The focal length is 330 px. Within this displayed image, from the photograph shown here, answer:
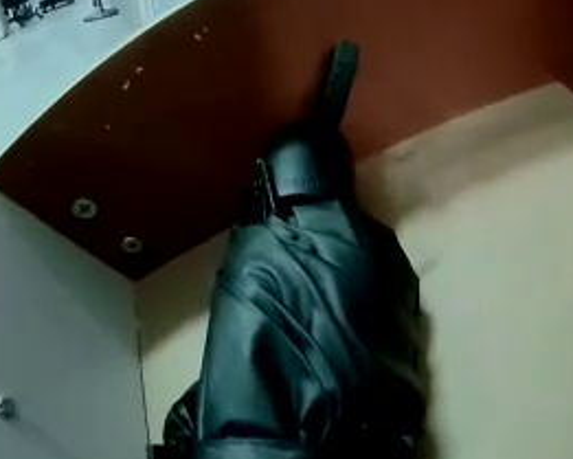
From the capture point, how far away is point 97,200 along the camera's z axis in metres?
0.14

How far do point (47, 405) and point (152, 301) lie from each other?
0.07 m

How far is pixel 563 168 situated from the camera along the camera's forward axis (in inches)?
4.89

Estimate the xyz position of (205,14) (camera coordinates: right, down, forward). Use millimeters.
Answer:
(-27, -75, 109)

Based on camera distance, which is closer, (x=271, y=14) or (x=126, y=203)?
(x=271, y=14)

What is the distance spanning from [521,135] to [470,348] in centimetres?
10.7

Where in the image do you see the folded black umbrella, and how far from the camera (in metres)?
[310,319], 0.079 metres

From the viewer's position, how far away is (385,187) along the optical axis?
0.15m

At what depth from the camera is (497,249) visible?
0.12m

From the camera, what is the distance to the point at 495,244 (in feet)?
0.38

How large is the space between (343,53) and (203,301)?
121mm

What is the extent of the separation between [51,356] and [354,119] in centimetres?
16.8

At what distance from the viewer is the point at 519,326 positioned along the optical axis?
97 millimetres

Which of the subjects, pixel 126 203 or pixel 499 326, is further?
pixel 126 203

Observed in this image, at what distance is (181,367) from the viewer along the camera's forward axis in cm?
13.5

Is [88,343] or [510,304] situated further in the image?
[88,343]

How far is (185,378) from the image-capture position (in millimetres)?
132

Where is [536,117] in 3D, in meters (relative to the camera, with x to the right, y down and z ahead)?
(0.121, -0.061, 0.143)
